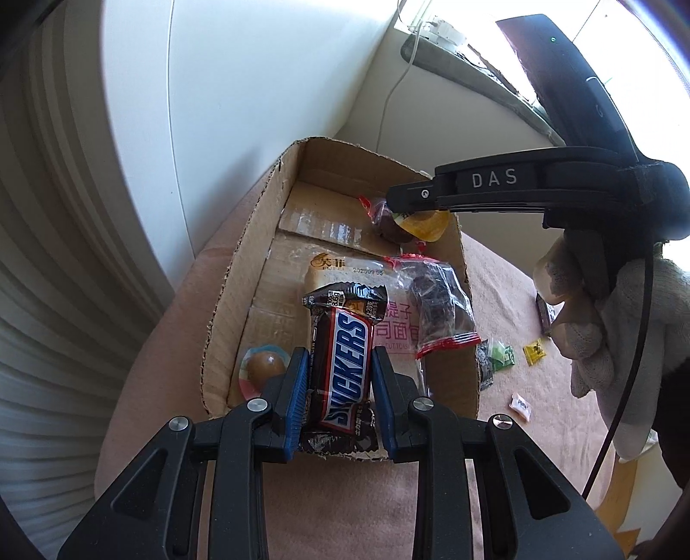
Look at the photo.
Tell me the distance between the camera and point <240, 283>. I need it in inches. Format: JSON
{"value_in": 6.4}

Tell me the distance between the camera and point <556, 271>. I need it in inches. Format: JSON
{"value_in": 3.8}

Tell me the distance between the camera and point <490, 175>. I need it in inches. Format: JSON
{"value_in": 3.3}

Tell me the distance between the camera and point <278, 398>. I need it in inches. Format: JSON
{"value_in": 3.2}

Tell me the distance between the camera and point <186, 339>. I need it in inches. Format: JSON
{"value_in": 6.8}

Tell me the distance between the camera and point <292, 78>. I need it in inches. Format: JSON
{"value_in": 8.2}

